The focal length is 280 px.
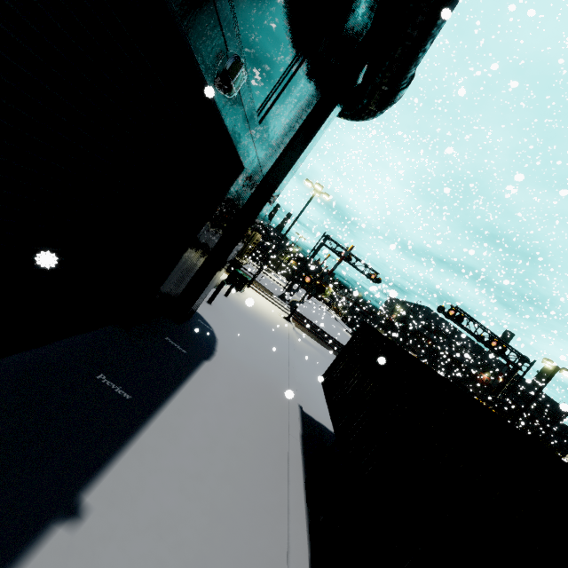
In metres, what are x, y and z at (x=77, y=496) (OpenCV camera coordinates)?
(-2.17, 2.23, 2.98)

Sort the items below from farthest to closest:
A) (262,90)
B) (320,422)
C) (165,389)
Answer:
(320,422), (165,389), (262,90)

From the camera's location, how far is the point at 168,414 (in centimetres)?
488

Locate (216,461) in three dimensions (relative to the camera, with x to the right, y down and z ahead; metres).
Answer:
(-1.11, 2.91, 4.64)

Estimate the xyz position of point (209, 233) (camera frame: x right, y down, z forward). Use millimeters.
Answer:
(-1870, -1266, 7168)

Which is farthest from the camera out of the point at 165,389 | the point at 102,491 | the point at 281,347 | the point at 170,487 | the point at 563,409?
the point at 281,347

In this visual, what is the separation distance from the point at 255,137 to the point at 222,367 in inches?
226

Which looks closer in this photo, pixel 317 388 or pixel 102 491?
pixel 102 491

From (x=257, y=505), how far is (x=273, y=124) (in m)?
7.15

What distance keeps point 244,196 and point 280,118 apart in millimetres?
2154

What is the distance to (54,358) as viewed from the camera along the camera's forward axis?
4379mm

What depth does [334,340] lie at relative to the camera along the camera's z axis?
31422 mm

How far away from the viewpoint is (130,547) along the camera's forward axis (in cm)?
289

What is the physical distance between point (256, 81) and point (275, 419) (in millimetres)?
7204

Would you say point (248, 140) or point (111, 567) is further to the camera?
point (248, 140)

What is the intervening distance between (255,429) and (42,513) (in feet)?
13.2

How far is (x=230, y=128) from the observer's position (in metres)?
4.64

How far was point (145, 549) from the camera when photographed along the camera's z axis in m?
2.96

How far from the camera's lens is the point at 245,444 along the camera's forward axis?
5523 mm

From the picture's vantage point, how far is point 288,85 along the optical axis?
5.57 meters

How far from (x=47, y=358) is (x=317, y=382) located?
1097 centimetres

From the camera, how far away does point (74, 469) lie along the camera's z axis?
3.17 m

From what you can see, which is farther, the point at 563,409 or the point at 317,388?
the point at 317,388
